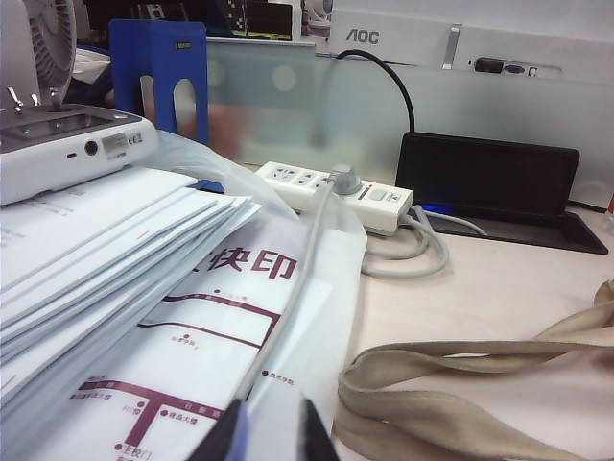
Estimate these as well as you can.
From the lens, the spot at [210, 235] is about 36.2 cm away.
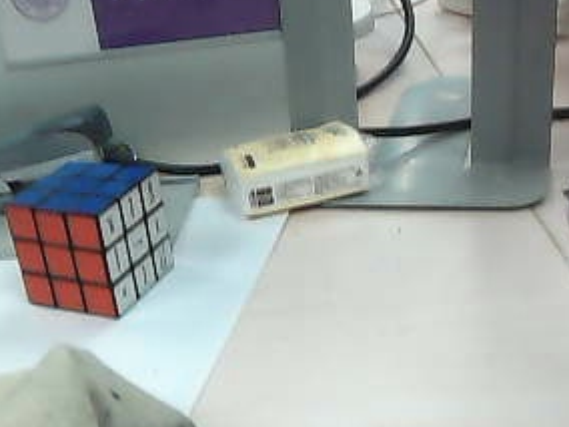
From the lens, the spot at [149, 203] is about 47.2 cm away.
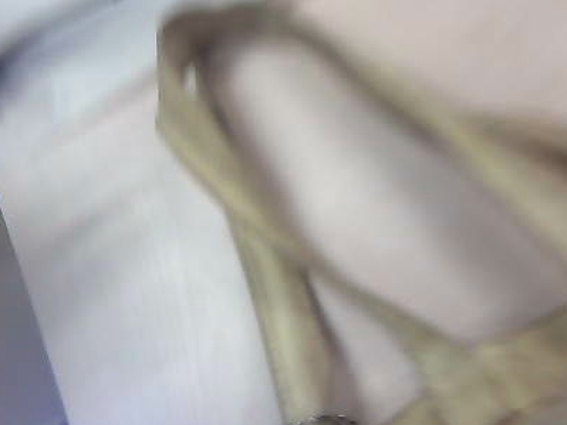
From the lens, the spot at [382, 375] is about 28.5 cm away.
